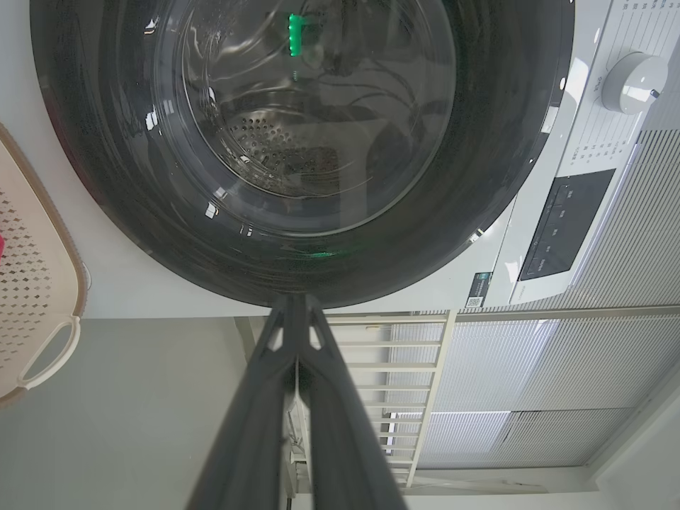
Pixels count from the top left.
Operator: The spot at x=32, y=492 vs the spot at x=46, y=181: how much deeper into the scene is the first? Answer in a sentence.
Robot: Seen from the camera, the spot at x=32, y=492 lies further off than the spot at x=46, y=181 by about 13.6 centimetres.
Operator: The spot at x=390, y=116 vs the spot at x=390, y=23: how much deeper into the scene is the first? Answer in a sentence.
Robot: Seen from the camera, the spot at x=390, y=116 lies further off than the spot at x=390, y=23 by about 5.7 centimetres.
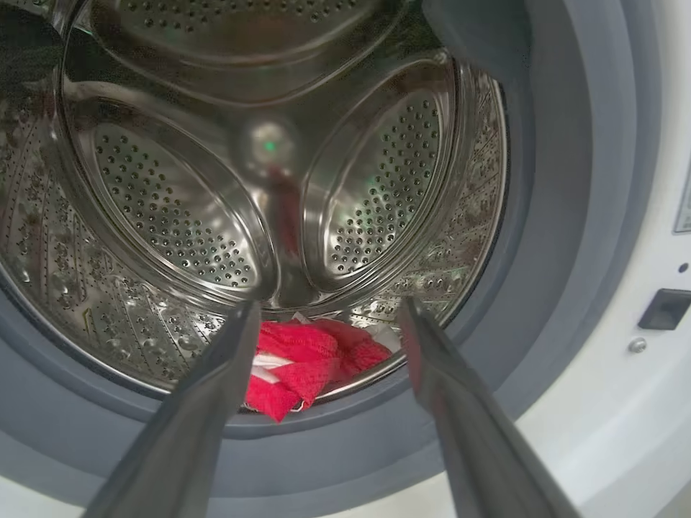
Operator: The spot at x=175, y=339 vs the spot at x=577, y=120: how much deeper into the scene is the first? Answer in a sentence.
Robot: Seen from the camera, the spot at x=175, y=339 lies further off than the spot at x=577, y=120 by about 30.9 centimetres.
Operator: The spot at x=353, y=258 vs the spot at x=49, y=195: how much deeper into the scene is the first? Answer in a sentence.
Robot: Seen from the camera, the spot at x=353, y=258 lies further off than the spot at x=49, y=195 by about 15.6 centimetres.
